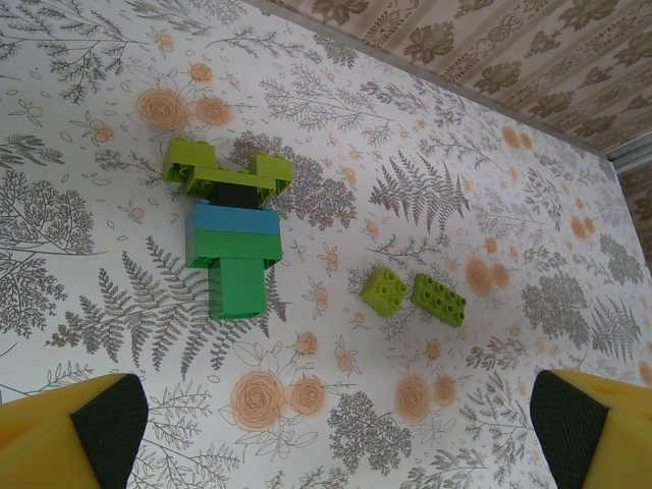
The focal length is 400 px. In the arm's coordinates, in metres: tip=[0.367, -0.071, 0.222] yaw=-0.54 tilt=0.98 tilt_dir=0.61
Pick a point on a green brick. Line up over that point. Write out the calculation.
Green brick: pixel (236, 279)
Spot straight below the gripper: (171, 408)
Error right in the picture ≈ 0.026 m
Error up in the picture ≈ 0.082 m
Picture right, in the arm's axes = (cos(yaw), sin(yaw)) = (cos(-0.54), sin(-0.54)) = (0.858, -0.514)
Picture up, in the arm's axes = (-sin(yaw), cos(yaw)) = (0.514, 0.858)
Move = error right · picture right + error up · picture up = 0.026 · (0.858, -0.514) + 0.082 · (0.514, 0.858) = (0.064, 0.057) m
Goal = tip + move = (0.367, -0.071) + (0.064, 0.057) = (0.431, -0.014) m
Distance to move = √(0.064² + 0.057²) = 0.086 m
Lined up before the move (within 0.02 m)? 0.086 ≥ 0.02, so no
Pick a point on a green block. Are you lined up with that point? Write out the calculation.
Green block: pixel (383, 292)
Spot straight below the gripper: (171, 408)
Error right in the picture ≈ 0.163 m
Error up in the picture ≈ 0.097 m
Picture right, in the arm's axes = (cos(yaw), sin(yaw)) = (cos(-0.54), sin(-0.54)) = (0.858, -0.514)
Picture up, in the arm's axes = (-sin(yaw), cos(yaw)) = (0.514, 0.858)
Move = error right · picture right + error up · picture up = 0.163 · (0.858, -0.514) + 0.097 · (0.514, 0.858) = (0.190, -0.001) m
Goal = tip + move = (0.367, -0.071) + (0.190, -0.001) = (0.557, -0.072) m
Distance to move = √(0.190² + (-0.001)²) = 0.190 m
Lined up (within 0.02 m)? 0.190 ≥ 0.02, so no
